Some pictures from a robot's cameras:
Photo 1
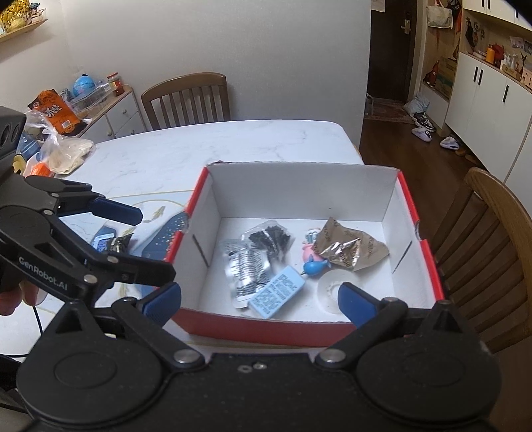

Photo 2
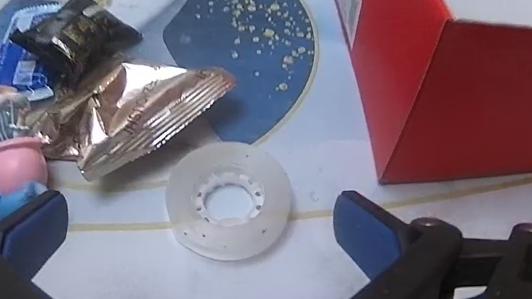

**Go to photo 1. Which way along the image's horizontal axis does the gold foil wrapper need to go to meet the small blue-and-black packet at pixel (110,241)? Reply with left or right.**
left

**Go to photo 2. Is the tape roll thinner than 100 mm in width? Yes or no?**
yes

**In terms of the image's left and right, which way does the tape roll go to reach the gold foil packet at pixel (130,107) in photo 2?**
left

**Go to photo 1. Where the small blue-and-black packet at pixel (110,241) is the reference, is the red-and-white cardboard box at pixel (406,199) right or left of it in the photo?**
right

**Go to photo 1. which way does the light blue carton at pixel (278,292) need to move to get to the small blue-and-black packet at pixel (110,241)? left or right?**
left

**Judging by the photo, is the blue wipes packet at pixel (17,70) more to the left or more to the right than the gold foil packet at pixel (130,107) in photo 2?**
left

